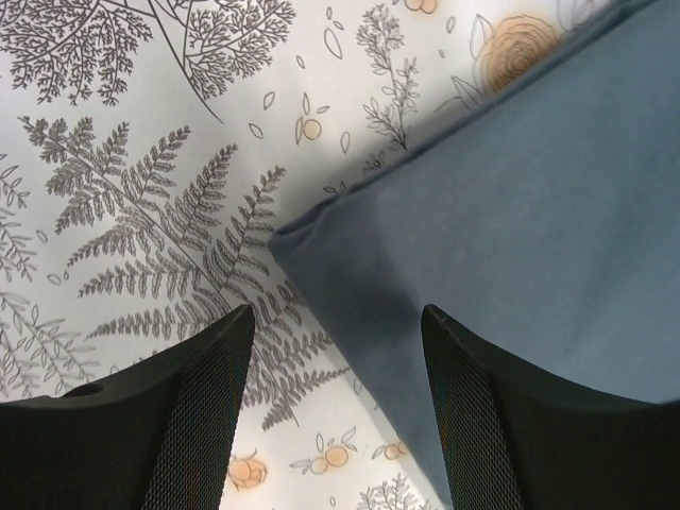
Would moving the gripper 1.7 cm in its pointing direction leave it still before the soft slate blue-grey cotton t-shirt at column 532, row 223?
Yes
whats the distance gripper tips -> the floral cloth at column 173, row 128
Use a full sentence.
The distance from the fingertips to the floral cloth is 9 cm.
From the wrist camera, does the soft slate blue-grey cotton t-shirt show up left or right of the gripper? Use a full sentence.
The soft slate blue-grey cotton t-shirt is positioned to the gripper's right.
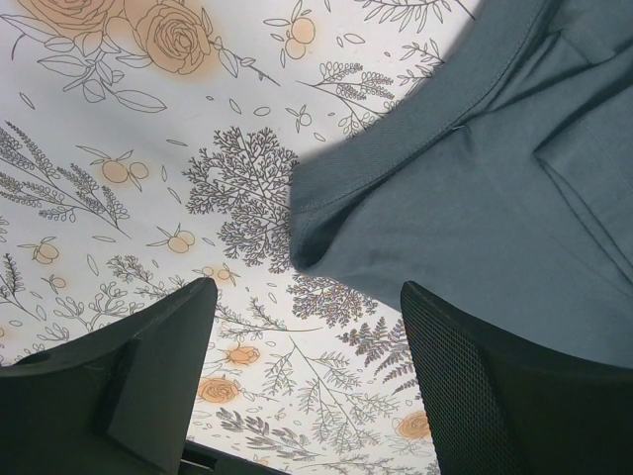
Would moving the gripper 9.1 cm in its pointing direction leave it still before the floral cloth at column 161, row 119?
No
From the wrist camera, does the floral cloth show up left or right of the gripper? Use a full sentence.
The floral cloth is positioned to the gripper's left.
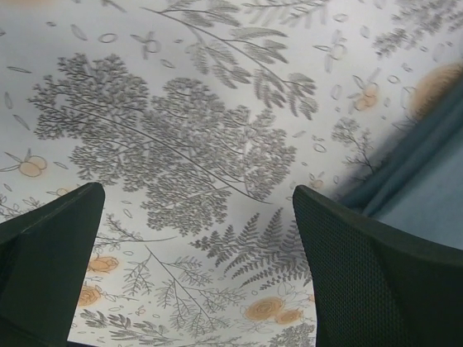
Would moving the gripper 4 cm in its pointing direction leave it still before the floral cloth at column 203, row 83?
Yes
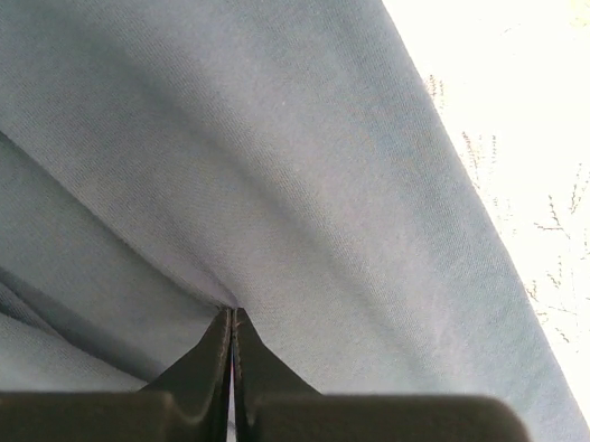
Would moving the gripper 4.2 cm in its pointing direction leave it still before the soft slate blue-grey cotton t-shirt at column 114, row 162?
No
